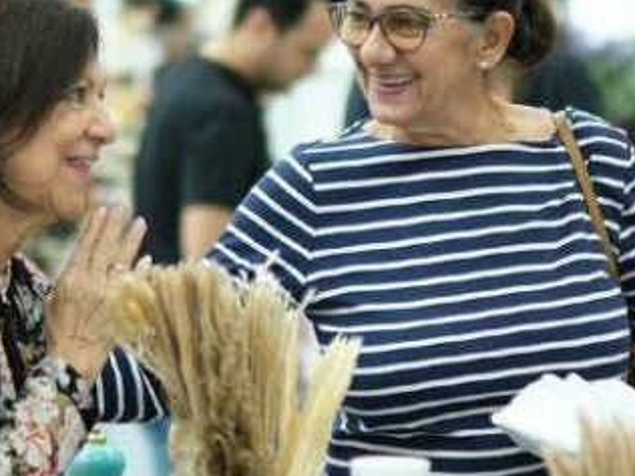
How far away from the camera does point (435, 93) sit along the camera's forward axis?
11.9 ft

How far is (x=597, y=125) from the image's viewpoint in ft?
12.5

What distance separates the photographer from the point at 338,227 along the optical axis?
365 centimetres

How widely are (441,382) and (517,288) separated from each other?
11 cm

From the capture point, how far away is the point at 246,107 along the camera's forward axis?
267 inches

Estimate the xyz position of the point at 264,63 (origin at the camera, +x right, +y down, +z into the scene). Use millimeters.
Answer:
(-87, -287, 6947)

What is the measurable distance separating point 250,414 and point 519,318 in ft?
1.64

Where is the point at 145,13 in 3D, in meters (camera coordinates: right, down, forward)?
(-0.55, -0.72, 13.60)

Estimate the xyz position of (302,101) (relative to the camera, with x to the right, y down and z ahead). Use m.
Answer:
(-0.03, -0.26, 7.98)

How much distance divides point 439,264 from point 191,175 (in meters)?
3.14

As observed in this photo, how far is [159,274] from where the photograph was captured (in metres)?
3.16

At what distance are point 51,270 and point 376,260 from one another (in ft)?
20.5

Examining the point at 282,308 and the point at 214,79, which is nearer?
the point at 282,308

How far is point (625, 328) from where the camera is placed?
12.2 ft

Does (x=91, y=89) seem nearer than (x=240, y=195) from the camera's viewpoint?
Yes

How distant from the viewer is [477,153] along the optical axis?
370cm

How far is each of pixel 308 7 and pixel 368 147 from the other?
335 cm

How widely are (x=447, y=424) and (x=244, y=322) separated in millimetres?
492

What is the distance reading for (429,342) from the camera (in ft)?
11.8

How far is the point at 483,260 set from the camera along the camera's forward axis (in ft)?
11.9

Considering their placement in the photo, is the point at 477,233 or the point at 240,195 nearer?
the point at 477,233
